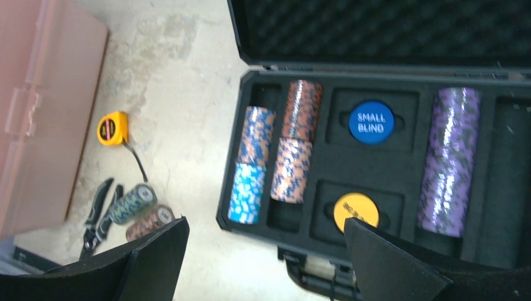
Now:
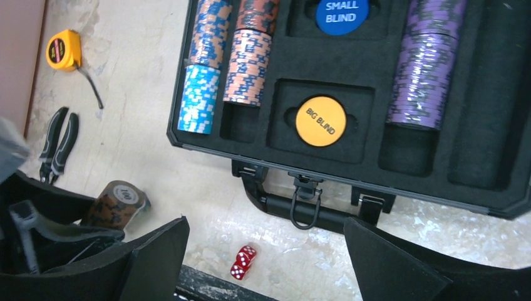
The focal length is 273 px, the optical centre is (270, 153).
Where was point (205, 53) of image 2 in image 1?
[253, 154]
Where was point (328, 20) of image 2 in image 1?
[360, 128]
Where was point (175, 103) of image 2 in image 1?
[224, 192]
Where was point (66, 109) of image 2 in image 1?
[112, 180]
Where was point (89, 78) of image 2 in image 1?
[135, 153]
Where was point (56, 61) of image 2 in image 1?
[106, 138]
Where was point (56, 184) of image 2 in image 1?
[98, 250]
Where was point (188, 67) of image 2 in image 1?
[238, 164]
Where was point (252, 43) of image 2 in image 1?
[297, 150]
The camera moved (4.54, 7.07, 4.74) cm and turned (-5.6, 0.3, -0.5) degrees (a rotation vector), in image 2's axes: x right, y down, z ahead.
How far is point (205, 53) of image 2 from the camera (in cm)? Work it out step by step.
Match in image 1: (253, 154)
Lens distortion: small
With the camera's turn undone = (253, 154) rotated by (5.6, -0.3, 0.5) degrees = (252, 127)
Shift in y = 127 − 53 = 74 px
Pixels from centre = 127 − 153 = -26 px
Depth = (focal length × move down − pixels from centre × move ahead) ÷ shift = (273 × 7.07 − (-26) × 4.74) ÷ 74 = (1930.11 − (-123.24)) ÷ 74 = 2053.35 ÷ 74 = 27.7 cm
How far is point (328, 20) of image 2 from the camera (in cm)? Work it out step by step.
Match in image 1: (360, 128)
Lens distortion: small
With the camera's turn undone = (360, 128) rotated by (5.6, -0.3, 0.5) degrees = (360, 102)
Shift in y = 102 − 20 = 82 px
Pixels from centre = 102 − 153 = -51 px
Depth = (focal length × move down − pixels from centre × move ahead) ÷ shift = (273 × 7.07 − (-51) × 4.74) ÷ 82 = (1930.11 − (-241.74)) ÷ 82 = 2171.85 ÷ 82 = 26.5 cm
